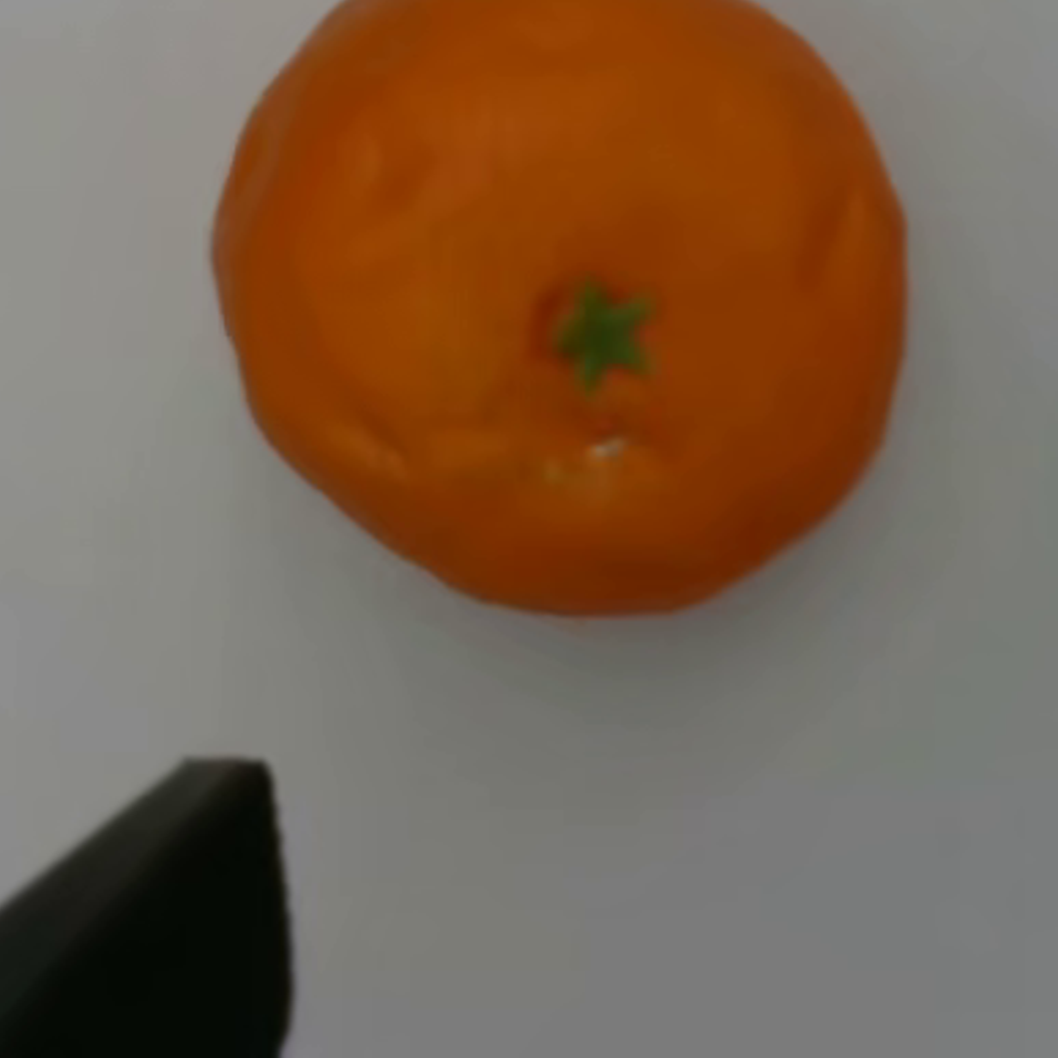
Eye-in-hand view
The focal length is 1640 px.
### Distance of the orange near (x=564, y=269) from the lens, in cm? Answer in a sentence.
The distance from the camera to the orange near (x=564, y=269) is 15.1 centimetres.

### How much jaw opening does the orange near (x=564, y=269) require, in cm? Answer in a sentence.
The real-world width of the orange near (x=564, y=269) is close to 6.9 centimetres.

